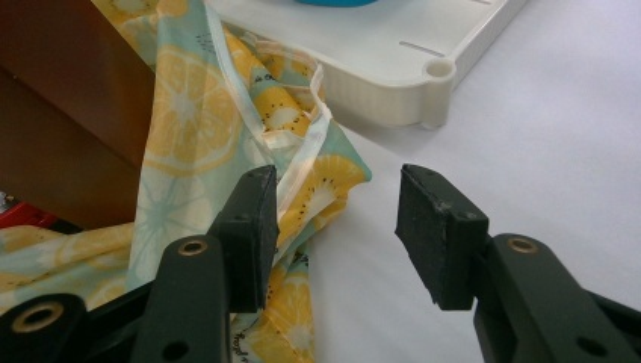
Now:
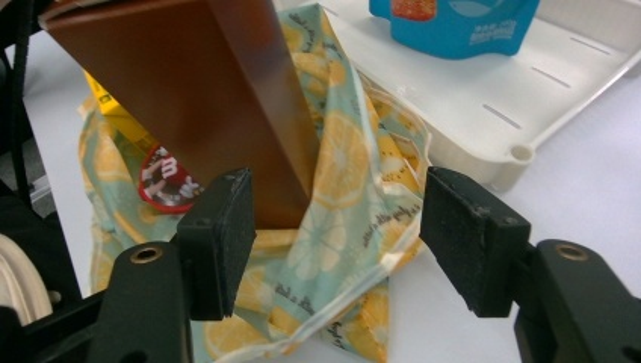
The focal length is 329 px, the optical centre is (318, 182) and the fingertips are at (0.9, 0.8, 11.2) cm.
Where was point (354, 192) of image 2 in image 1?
[218, 151]
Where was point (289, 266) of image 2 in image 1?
[130, 267]
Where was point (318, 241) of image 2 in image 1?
[163, 221]
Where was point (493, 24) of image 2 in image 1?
out of view
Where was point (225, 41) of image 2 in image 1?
out of view
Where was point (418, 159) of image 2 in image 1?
[315, 104]
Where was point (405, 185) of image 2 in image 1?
[292, 130]
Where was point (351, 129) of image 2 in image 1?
[200, 69]
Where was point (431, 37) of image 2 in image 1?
out of view
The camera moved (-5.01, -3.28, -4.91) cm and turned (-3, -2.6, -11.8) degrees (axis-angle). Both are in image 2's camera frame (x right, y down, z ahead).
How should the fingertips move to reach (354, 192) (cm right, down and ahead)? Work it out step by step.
Same point in image 1: (218, 151)
Lens distortion: small
Without the rotation = (218, 151) rotated by (3, 2.6, 11.8) degrees = (243, 116)
Shift in x = 243 − 354 = -111 px
Pixels from centre = 243 − 318 = -75 px
Depth = (focal length × move right − pixels from centre × move ahead) / shift = (329 × (-5.01) − (-75) × (-4.91)) / (-111) = (-1648.29 − 368.25) / (-111) = -2016.54 / (-111) = 18.2 cm
Right of the camera = (x − centre x) × depth / focal length = (354 − 318) × 18.2 / 329 = 2.0 cm
Down from the camera = (y − centre y) × depth / focal length = (192 − 182) × 18.2 / 329 = 0.6 cm
Offset = (right, down, depth) − fingertips = (2.0, 0.6, 18.2) − (0.9, 0.8, 11.2) = (1.1, -0.2, 7.0) cm
Between the fingers? no
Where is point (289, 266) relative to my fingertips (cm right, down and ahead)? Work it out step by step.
Same point in image 1: (130, 267)
Lens distortion: small
Without the rotation = (130, 267) rotated by (3, 2.6, 11.8) degrees = (140, 210)
Shift in x = 140 − 289 = -149 px
Pixels from centre = 140 − 318 = -178 px
Depth = (focal length × move right − pixels from centre × move ahead) / shift = (329 × (-5.01) − (-178) × (-4.91)) / (-149) = (-1648.29 − 873.98) / (-149) = -2522.27 / (-149) = 16.9 cm
Right of the camera = (x − centre x) × depth / focal length = (289 − 318) × 16.9 / 329 = -1.5 cm
Down from the camera = (y − centre y) × depth / focal length = (266 − 182) × 16.9 / 329 = 4.3 cm
Offset = (right, down, depth) − fingertips = (-1.5, 4.3, 16.9) − (0.9, 0.8, 11.2) = (-2.4, 3.5, 5.7) cm
Between the fingers? no
